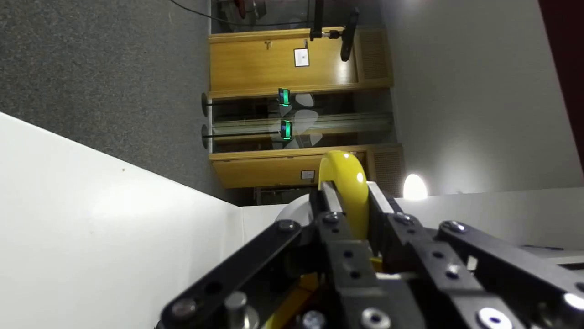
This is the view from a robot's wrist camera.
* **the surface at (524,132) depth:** 2.1 meters
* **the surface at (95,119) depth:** 1.9 meters
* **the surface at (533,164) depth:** 2.0 meters
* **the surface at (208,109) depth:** 4.4 meters
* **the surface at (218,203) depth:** 1.1 meters
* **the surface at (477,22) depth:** 2.6 meters
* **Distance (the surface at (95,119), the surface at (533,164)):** 2.7 meters
